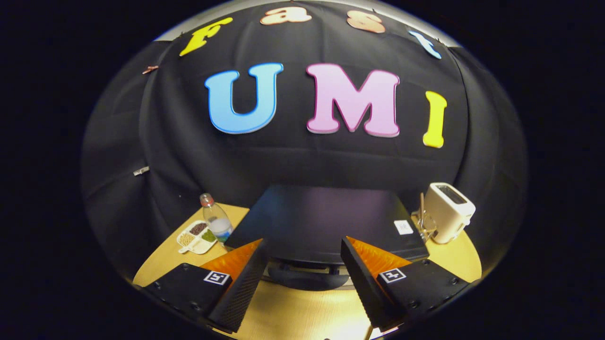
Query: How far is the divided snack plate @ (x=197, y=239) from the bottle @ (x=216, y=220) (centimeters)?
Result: Approx. 21 cm
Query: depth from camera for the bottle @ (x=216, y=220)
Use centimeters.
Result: Approx. 27 cm
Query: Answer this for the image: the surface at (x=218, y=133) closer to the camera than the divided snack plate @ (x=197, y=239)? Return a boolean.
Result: False
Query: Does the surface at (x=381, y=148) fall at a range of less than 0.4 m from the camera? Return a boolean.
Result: False
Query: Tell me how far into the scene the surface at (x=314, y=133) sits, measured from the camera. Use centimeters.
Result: Approx. 50 cm
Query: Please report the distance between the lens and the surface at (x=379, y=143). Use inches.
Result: Approx. 20 in
